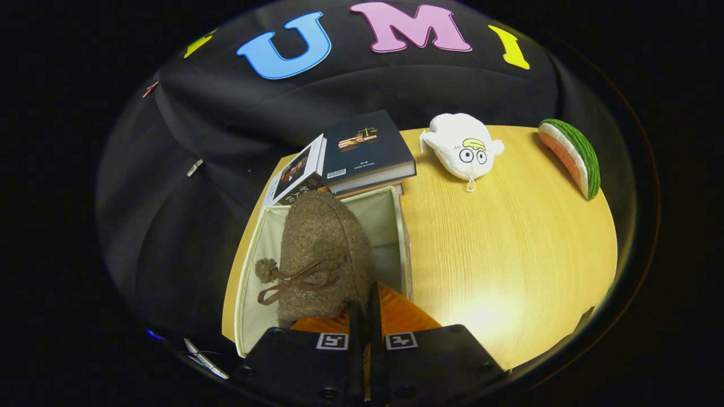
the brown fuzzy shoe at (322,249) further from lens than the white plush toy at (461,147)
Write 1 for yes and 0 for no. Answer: 0
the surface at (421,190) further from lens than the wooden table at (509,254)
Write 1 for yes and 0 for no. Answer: 1
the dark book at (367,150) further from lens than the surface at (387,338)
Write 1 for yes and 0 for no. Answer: 1
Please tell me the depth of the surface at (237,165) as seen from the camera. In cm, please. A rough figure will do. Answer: 73 cm.
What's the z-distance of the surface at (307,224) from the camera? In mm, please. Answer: 138 mm.
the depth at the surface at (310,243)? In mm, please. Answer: 127 mm.
